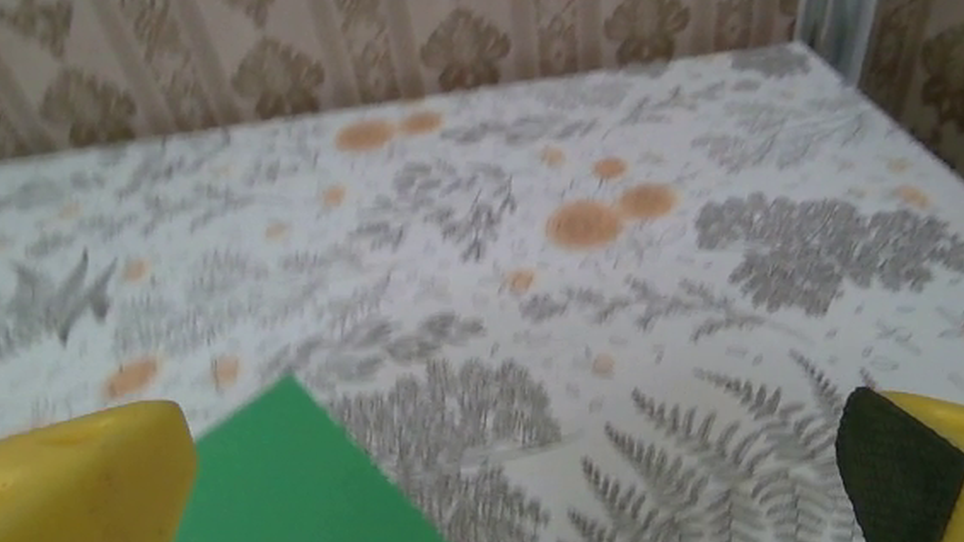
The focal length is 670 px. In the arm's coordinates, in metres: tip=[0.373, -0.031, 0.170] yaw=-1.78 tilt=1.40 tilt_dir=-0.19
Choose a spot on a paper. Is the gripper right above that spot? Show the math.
Paper: at (296, 500)
Where the gripper would land: below the image
Error right in the image ≈ -0.101 m
Error up in the image ≈ 0.083 m
Image right, in the arm's axes = (cos(yaw), sin(yaw)) = (cos(-1.78), sin(-1.78)) = (-0.208, -0.978)
Image up, in the arm's axes = (-sin(yaw), cos(yaw)) = (0.978, -0.208)
Move = error right · image right + error up · image up = -0.101 · (-0.208, -0.978) + 0.083 · (0.978, -0.208) = (0.102, 0.082) m
Target = tip + move = (0.373, -0.031) + (0.102, 0.082) = (0.475, 0.051) m
Length of the move = √(0.102² + 0.082²) = 0.131 m
Lined up (within 0.02 m)? 0.131 ≥ 0.02, so no
